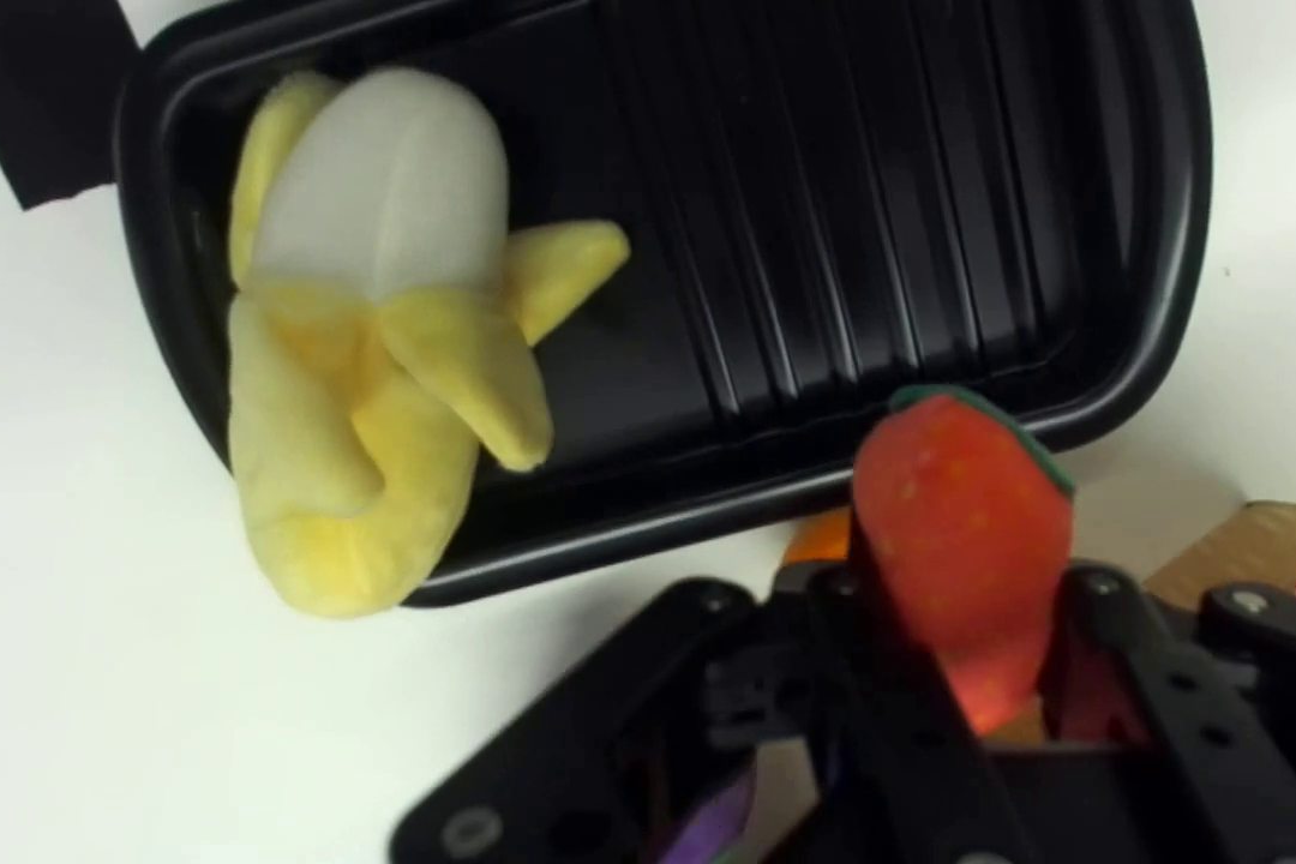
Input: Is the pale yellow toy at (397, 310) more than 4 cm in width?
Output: Yes
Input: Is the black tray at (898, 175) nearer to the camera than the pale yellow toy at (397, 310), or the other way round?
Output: pale yellow toy
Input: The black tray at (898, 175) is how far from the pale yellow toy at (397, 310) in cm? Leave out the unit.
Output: 12.7
